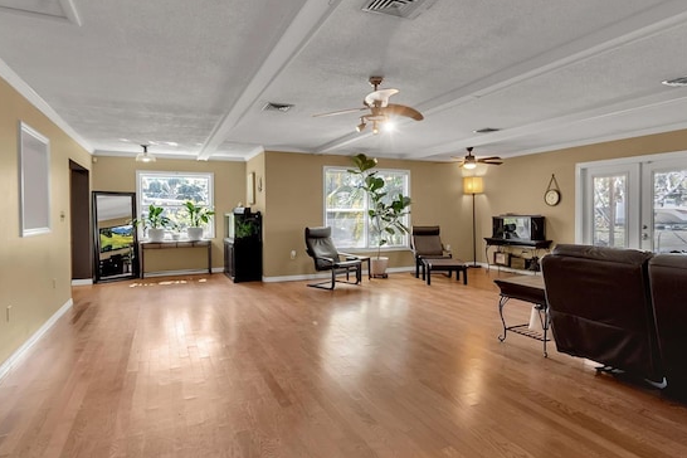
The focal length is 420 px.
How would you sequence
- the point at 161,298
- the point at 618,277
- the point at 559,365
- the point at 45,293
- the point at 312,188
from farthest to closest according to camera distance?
the point at 312,188
the point at 161,298
the point at 45,293
the point at 559,365
the point at 618,277

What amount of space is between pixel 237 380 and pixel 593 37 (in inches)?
136

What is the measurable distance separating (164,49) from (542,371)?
3704mm

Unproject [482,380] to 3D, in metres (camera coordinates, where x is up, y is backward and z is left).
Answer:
(-1.10, -3.01, -1.01)

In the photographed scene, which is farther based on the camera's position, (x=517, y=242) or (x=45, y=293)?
(x=517, y=242)

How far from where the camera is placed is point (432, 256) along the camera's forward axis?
7.79 metres

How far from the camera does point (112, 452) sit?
2.15 m

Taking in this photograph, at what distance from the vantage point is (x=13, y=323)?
11.3 feet

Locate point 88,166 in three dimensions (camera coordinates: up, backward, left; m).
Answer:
(1.06, -7.13, 4.34)

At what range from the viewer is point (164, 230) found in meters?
8.11

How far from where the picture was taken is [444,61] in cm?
324

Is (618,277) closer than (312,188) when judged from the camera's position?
Yes

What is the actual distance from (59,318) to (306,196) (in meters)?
4.19

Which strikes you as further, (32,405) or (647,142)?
(647,142)

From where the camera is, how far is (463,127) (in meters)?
5.70

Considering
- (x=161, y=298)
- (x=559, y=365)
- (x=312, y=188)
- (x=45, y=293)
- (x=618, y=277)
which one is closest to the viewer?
(x=618, y=277)

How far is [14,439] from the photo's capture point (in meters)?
2.30

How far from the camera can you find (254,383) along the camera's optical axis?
9.85 feet

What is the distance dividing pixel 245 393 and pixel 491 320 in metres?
2.94

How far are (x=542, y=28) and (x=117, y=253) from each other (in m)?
7.58

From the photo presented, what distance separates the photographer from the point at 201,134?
6130 millimetres

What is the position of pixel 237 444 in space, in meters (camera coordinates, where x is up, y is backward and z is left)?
(-1.14, -2.22, 0.56)

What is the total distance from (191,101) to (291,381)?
3050 millimetres
